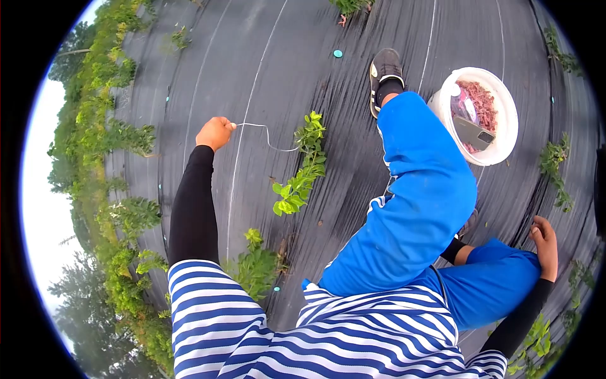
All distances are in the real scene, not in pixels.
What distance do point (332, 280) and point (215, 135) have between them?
0.392 metres

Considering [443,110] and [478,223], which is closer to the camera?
[443,110]

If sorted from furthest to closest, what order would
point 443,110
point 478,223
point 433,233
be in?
point 478,223 > point 443,110 > point 433,233

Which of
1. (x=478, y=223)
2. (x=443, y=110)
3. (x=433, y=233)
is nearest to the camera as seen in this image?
(x=433, y=233)

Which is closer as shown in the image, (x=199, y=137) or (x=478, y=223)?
(x=199, y=137)

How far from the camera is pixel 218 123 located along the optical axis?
1.228 ft

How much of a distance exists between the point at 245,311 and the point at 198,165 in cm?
25.9

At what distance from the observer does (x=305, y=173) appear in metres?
0.501

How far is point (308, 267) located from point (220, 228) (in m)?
0.530

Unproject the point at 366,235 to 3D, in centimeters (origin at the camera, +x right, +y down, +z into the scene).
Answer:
(8.3, 6.9, 30.7)

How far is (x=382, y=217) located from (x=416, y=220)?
0.192 feet

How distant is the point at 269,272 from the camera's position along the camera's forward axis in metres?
0.718

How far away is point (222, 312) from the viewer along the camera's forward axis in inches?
7.57

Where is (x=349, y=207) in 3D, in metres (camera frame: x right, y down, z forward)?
(0.123, 0.051, 0.690)

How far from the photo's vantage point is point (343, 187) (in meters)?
0.675

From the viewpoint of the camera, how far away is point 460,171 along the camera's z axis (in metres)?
0.190

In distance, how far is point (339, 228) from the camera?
72.0cm

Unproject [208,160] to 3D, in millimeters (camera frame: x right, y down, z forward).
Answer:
(-209, -64, 331)

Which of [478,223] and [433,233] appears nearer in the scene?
[433,233]

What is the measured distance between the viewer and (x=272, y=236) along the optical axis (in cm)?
81.3

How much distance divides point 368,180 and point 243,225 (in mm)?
595

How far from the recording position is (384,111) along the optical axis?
352mm

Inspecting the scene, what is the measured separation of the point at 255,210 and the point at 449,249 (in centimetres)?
75.7
